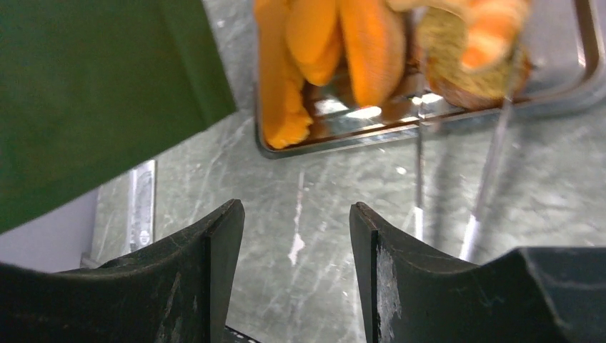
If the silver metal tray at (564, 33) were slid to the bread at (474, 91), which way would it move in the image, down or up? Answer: Down
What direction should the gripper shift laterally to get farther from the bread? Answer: Left
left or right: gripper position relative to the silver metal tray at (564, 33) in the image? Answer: Left
